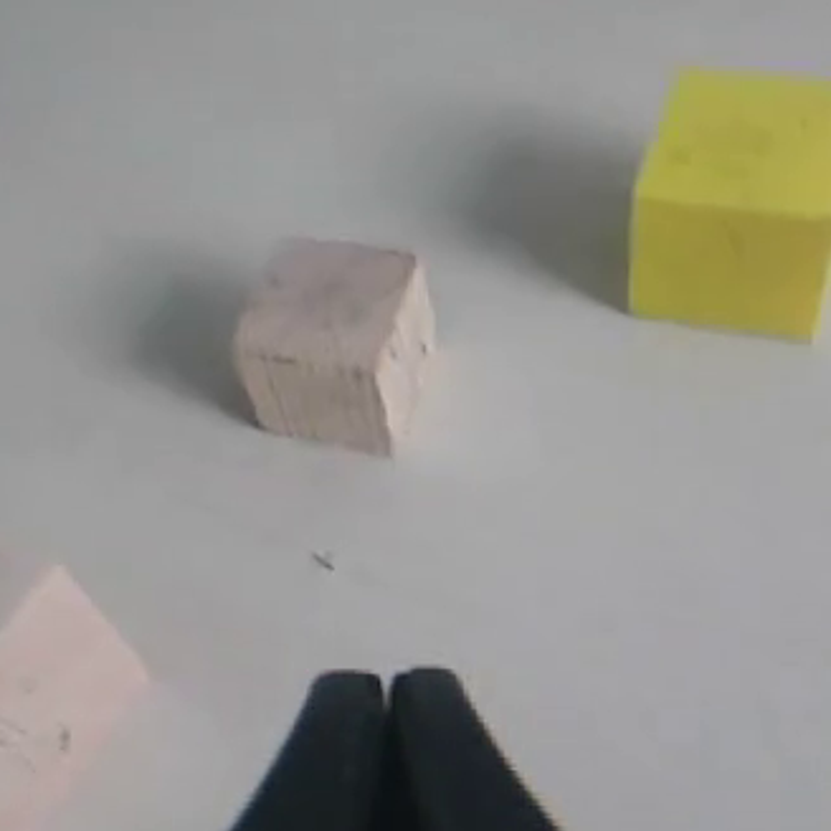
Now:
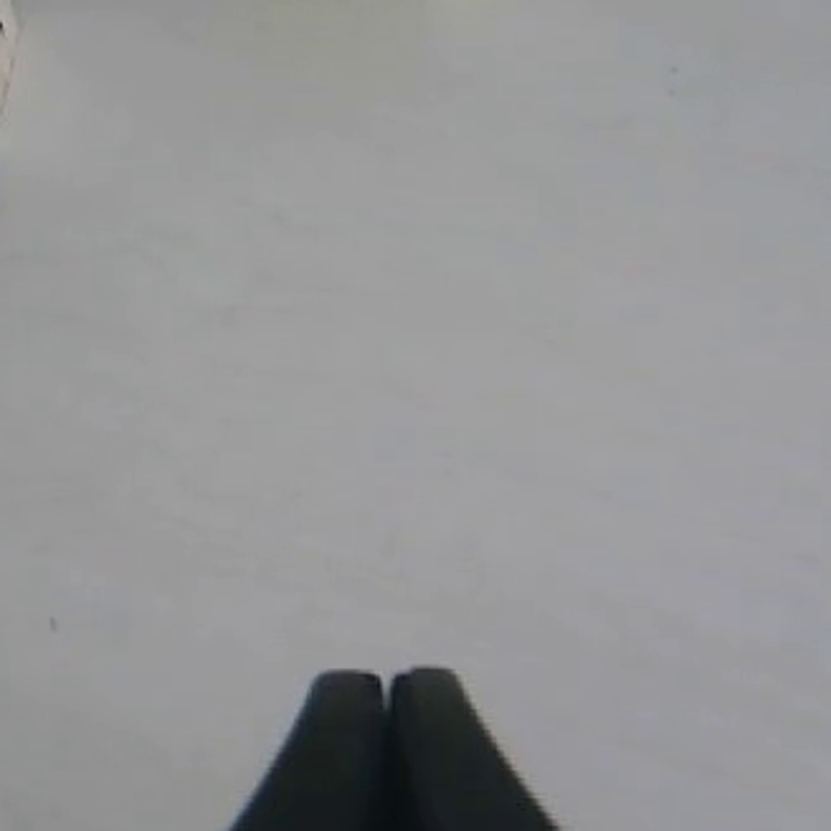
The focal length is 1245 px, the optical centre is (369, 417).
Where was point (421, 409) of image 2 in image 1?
[785, 747]
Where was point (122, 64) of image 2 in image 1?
[523, 388]
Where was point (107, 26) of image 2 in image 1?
[513, 354]
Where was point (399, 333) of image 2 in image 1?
[765, 667]
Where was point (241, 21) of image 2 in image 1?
[633, 359]
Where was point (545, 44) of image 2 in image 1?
out of view
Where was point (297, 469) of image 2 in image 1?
[656, 787]
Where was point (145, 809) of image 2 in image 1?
out of view
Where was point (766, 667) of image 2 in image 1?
out of view
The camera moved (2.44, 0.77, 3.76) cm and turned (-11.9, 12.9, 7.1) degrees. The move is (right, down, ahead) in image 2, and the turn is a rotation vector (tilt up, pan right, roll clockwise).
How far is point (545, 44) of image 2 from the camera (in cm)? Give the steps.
Same point in image 1: out of view, so can't triangulate
Depth by eye ≈ 37.6 cm
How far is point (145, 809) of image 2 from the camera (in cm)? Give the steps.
Same point in image 1: out of view, so can't triangulate
Depth by eye ≈ 29.8 cm
